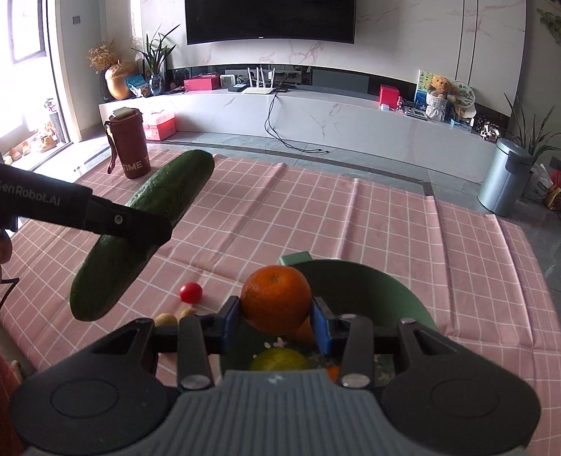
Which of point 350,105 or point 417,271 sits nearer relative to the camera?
point 417,271

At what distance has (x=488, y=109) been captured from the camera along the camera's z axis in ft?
4.409

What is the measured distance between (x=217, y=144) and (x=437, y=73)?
1581mm

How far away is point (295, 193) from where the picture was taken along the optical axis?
1.731ft

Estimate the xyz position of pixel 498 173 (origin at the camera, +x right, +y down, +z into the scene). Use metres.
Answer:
(1.195, -0.313, 1.122)

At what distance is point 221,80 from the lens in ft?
6.134

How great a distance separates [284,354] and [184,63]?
2.355 m

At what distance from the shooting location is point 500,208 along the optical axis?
1.179m

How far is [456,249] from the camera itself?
0.413m

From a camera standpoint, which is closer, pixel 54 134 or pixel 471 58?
pixel 471 58

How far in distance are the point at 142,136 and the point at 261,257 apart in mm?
422

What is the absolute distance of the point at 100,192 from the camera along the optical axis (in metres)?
0.544

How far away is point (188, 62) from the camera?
1862 mm

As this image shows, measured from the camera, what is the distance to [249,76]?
179.0 centimetres

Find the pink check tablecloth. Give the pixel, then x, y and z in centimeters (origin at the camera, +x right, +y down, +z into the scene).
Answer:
(353, 219), at (12.8, -1.6, 46.8)

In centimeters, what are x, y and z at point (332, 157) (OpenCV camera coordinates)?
(31.4, -42.6, 160.2)

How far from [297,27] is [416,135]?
1.014 meters

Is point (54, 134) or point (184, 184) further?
point (54, 134)
